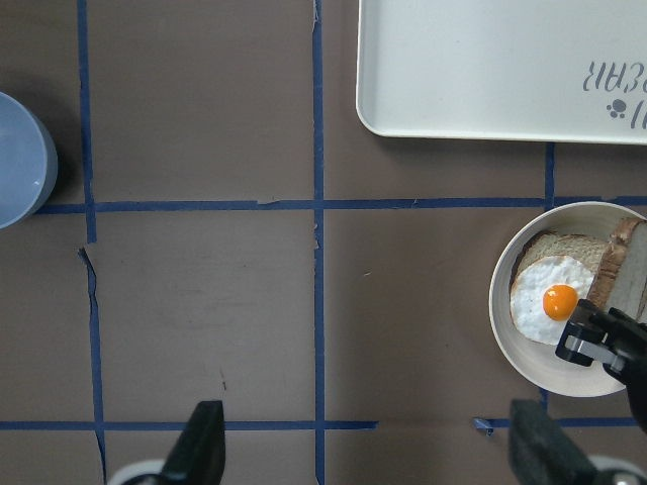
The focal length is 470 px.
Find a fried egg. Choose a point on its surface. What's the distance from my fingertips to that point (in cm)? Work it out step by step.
Where the fingertips would meet: pixel (362, 412), depth ≈ 16.0 cm
Fried egg: pixel (551, 293), depth ≈ 46.9 cm
Ahead = object depth - fingertip depth = 46.9 - 16.0 = 30.9 cm
Right of the fingertips ≈ 21.3 cm
Down from the fingertips ≈ -0.8 cm
Straight-line distance = √(ahead² + right² + down²) = √(30.9² + 21.3² + (-0.8)²) = 37.5 cm
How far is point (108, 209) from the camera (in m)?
0.50
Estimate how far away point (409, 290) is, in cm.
50.2
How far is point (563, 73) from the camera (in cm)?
48.3
